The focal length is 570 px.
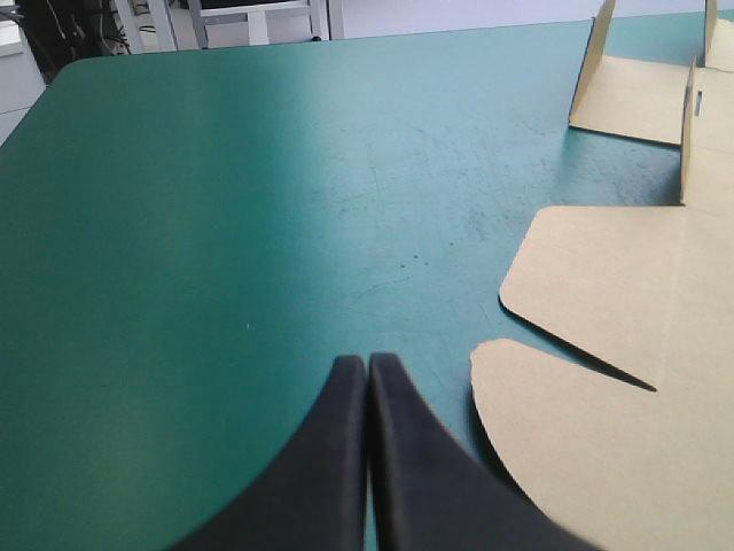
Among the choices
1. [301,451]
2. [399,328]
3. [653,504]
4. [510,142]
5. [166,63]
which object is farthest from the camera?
[166,63]

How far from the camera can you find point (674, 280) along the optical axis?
0.38 meters

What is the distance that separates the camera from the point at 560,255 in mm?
399

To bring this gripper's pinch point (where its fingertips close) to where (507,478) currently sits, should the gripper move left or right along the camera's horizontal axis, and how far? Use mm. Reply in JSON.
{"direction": "right", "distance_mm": 69}

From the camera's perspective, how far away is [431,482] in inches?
2.83

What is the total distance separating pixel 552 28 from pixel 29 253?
0.64 meters

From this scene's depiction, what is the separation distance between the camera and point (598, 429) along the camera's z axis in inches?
11.61

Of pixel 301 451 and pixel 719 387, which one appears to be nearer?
pixel 301 451

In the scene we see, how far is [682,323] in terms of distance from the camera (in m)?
0.35

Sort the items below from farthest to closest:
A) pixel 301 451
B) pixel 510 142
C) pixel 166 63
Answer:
pixel 166 63, pixel 510 142, pixel 301 451

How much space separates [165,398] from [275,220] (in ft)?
0.55

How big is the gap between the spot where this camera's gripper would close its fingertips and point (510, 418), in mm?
207

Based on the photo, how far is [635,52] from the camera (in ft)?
2.15

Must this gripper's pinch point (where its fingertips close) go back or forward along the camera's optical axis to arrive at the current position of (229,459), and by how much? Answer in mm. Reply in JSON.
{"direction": "forward", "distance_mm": 173}

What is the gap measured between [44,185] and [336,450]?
1.672ft

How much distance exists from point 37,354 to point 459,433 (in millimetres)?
260

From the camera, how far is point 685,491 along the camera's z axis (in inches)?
10.56

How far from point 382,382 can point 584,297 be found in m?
0.30

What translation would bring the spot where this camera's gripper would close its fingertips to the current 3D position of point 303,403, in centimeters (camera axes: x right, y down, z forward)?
(-3.5, 5.6, 19.6)

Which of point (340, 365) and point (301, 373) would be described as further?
point (301, 373)

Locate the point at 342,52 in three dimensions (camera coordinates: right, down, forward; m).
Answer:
(-0.025, -0.241, 0.704)

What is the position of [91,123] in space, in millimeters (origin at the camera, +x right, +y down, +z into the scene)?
(-279, -127, 588)

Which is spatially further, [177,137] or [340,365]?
[177,137]

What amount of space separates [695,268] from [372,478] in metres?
0.36

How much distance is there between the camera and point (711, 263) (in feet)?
1.26

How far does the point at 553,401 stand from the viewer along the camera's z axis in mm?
309

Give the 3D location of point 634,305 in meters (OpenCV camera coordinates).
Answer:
(0.171, 0.037, 0.360)
